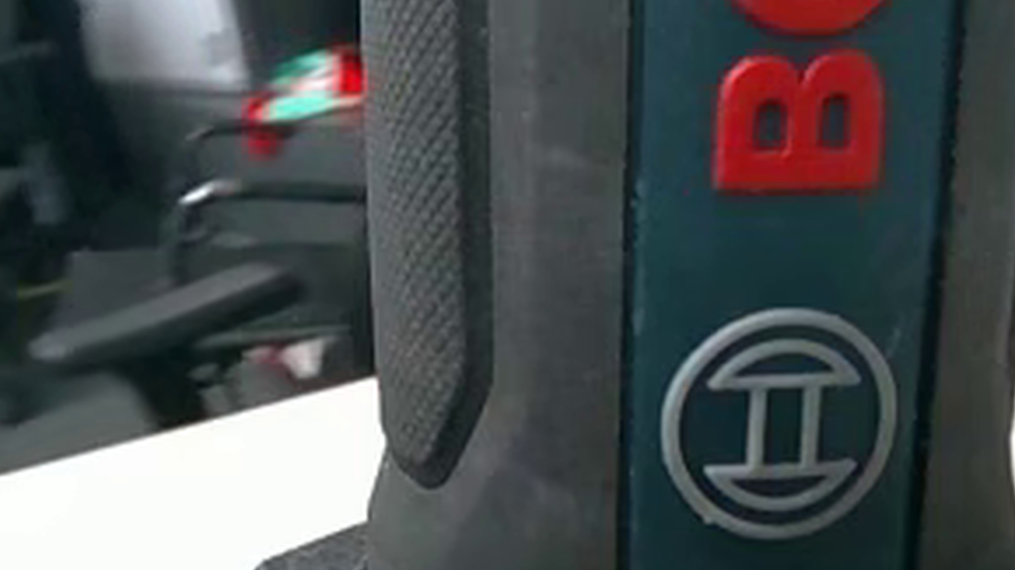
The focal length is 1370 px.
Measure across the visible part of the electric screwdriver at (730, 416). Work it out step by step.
Real span ≈ 3.2 cm
Edge pixels: (383, 416), (1009, 416)
Span in pixels = 1009 - 383 = 626 px
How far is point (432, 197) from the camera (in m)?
0.067
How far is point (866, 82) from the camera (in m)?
0.062
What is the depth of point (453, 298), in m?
0.067
